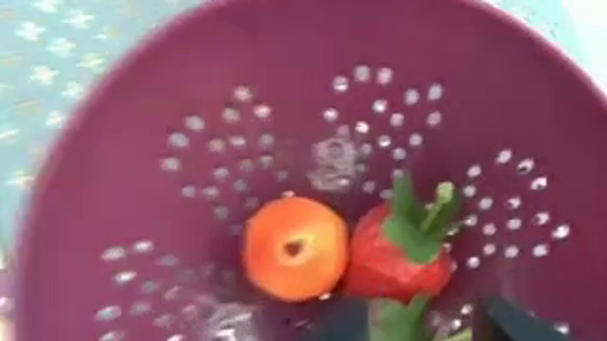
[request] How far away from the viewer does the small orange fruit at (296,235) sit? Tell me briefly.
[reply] In camera coordinates, the small orange fruit at (296,235) has a depth of 16.8 centimeters.
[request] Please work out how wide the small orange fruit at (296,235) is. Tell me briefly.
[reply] The small orange fruit at (296,235) is approximately 2.9 centimeters in width.
